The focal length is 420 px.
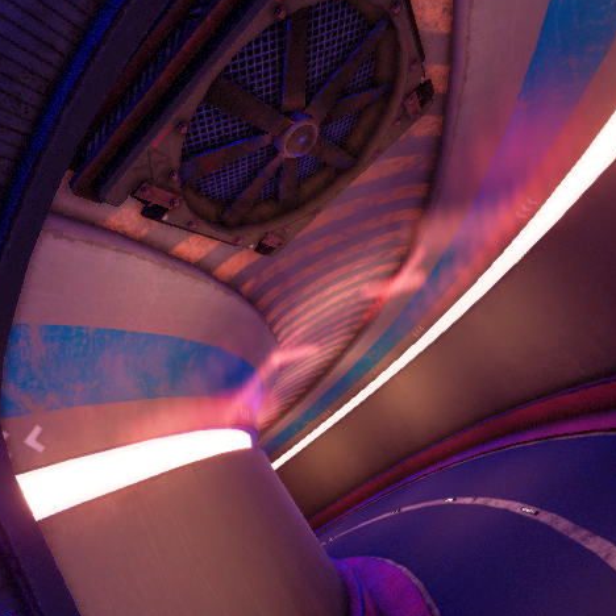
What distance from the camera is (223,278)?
487 inches

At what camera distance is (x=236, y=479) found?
484 inches

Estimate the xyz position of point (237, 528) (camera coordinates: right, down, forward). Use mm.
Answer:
(-1757, 5623, 10627)

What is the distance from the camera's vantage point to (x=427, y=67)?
10111 mm

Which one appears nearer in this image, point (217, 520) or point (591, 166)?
point (217, 520)

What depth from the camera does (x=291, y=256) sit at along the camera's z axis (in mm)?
14782

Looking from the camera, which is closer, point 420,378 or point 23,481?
point 23,481

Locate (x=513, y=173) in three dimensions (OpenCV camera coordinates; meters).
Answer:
(7.24, -4.69, 14.45)

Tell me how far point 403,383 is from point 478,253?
16.2m

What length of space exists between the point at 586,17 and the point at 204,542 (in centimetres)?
1381

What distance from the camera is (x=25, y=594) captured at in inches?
215

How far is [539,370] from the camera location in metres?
21.7

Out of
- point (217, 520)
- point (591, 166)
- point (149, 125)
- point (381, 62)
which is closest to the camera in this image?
point (149, 125)

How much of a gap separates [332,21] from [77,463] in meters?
9.28

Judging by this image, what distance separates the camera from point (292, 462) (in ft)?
150

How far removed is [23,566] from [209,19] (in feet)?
24.5

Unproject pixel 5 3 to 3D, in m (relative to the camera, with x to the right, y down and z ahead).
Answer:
(-3.10, -3.14, 4.74)

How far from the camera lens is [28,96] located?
5445 millimetres

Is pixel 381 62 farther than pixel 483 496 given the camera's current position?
No

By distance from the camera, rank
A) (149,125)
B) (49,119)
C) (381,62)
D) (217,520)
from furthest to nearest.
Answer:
(217,520), (381,62), (149,125), (49,119)

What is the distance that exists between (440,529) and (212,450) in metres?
12.4

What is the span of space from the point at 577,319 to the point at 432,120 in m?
11.3

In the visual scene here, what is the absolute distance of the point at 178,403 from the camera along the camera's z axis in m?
11.1
